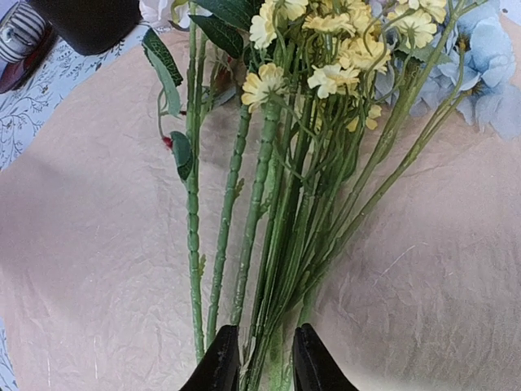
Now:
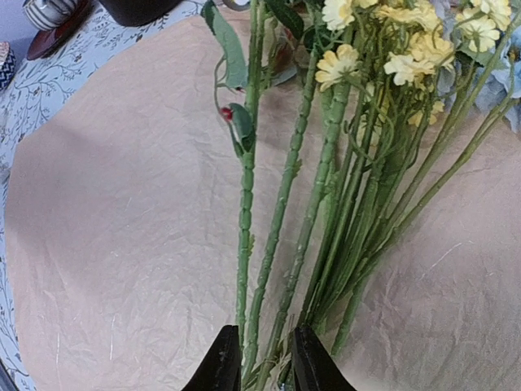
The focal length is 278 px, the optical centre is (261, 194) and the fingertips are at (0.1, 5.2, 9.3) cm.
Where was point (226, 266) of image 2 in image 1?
[186, 285]
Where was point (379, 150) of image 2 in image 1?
[312, 164]
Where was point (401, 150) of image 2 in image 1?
[336, 161]
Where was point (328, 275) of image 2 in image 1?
[272, 290]
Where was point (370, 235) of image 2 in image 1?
[311, 248]
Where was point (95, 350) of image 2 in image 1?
[82, 371]
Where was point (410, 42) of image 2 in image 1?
[339, 50]
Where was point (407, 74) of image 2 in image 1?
[329, 86]
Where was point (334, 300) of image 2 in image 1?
[279, 314]
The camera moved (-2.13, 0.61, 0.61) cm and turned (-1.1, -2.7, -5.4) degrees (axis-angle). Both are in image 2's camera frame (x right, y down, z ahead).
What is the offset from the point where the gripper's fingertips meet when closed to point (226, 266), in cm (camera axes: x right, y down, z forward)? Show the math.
Match in image 1: (186, 285)
Lens distortion: too large to triangulate
Depth by eye ≈ 14.6 cm
Right of the camera = (x - centre x) * depth / focal length = (226 - 261) * 14.6 / 278 = -1.8 cm
Down from the camera = (y - centre y) * depth / focal length = (266 - 194) * 14.6 / 278 = 3.8 cm
Offset = (right, down, depth) - fingertips = (-1.8, 3.8, 14.6) - (0.1, 5.2, 9.3) = (-1.9, -1.4, 5.3) cm
Between the fingers? no
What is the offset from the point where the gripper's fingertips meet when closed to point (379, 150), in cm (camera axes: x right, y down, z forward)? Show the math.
Match in image 1: (312, 164)
Lens distortion: too large to triangulate
Depth by eye ≈ 11.4 cm
Right of the camera ≈ 5.2 cm
Down from the camera ≈ -1.9 cm
Offset = (right, down, depth) - fingertips = (5.2, -1.9, 11.4) - (0.1, 5.2, 9.3) = (5.1, -7.1, 2.1) cm
Between the fingers? no
